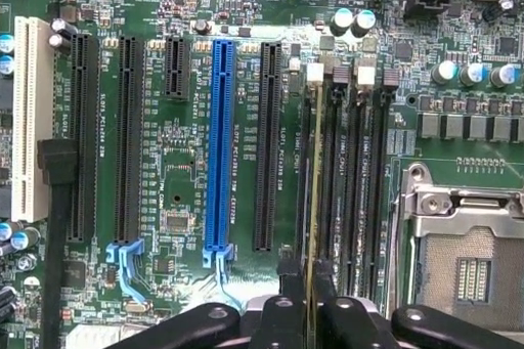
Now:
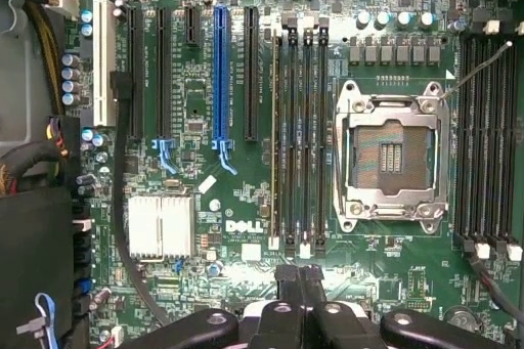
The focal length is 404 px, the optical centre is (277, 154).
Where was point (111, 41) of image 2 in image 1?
[44, 87]
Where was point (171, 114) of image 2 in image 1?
[139, 200]
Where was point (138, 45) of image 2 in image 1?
[90, 92]
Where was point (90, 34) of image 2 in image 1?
[11, 73]
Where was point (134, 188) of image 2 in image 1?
[78, 311]
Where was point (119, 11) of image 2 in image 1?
[59, 39]
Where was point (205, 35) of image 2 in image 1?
[196, 81]
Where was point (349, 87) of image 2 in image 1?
[416, 173]
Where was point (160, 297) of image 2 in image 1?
out of view
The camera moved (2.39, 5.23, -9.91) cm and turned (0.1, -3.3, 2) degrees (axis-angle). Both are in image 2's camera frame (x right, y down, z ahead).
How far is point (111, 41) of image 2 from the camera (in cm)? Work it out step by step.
Same point in image 1: (44, 87)
Lens distortion: small
With the camera's turn undone = (44, 87) rotated by (-0.1, 3.3, -2) degrees = (72, 97)
Parallax in y = 97 - 41 = 56 px
Pixels from centre = 97 - 154 = -57 px
Depth = (focal length * move down - pixels from centre * move ahead) / parallax = (404 * 5.23 - (-57) * (-9.91)) / 56 = (2112.92 - 564.87) / 56 = 1548.05 / 56 = 27.6 cm
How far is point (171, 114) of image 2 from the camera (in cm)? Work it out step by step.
Same point in image 1: (139, 200)
Lens distortion: small
With the camera's turn undone = (139, 200) rotated by (-0.1, 3.3, -2) degrees = (166, 204)
Parallax in y = 204 - 114 = 90 px
Pixels from centre = 204 - 154 = 50 px
Depth = (focal length * move down - pixels from centre * move ahead) / parallax = (404 * 5.23 - 50 * (-9.91)) / 90 = (2112.92 - (-495.5)) / 90 = 2608.42 / 90 = 29.0 cm
